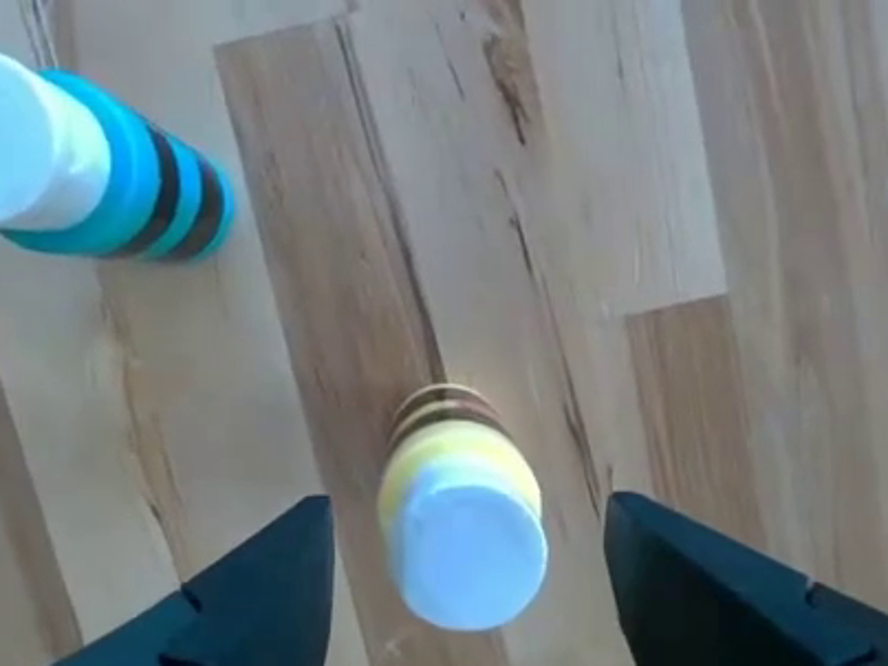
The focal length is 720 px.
Query: Suppose the teal tiny bottle at (49, 151) is pushed on its left side, camera view. Does it slide toward the small yellow white-capped bottle at (455, 512)?
Result: Yes.
Query: In a list sorted by decreasing x-coordinate, would an object exactly at the image centre come before or after the teal tiny bottle at (49, 151)?
Result: Before.
Query: If this photo were flipped upside down, would the teal tiny bottle at (49, 151) appear above the small yellow white-capped bottle at (455, 512)?
Result: No.
